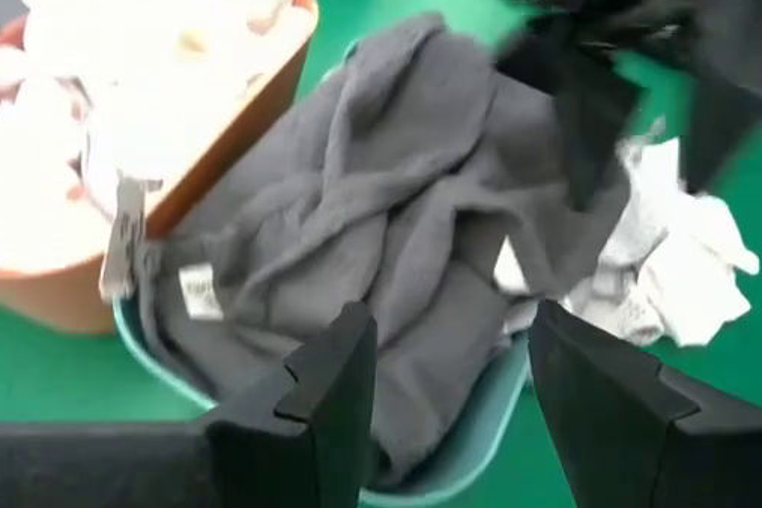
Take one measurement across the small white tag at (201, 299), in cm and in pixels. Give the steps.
Real size ≈ 2.9 cm
Opposite edges: (193, 264), (206, 319)
Size in pixels = √((206 - 193)² + (319 - 264)²) = 57 px
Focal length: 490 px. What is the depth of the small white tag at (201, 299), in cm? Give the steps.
Distance from the camera = focal length · real size / size in pixels = 490 · 2.9 / 57 = 24.9 cm
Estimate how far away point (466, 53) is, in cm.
24.3
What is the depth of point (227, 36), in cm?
29.0
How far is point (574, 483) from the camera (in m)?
0.083
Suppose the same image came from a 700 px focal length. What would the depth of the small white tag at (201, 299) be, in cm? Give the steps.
Distance from the camera = focal length · real size / size in pixels = 700 · 2.9 / 57 = 35.6 cm
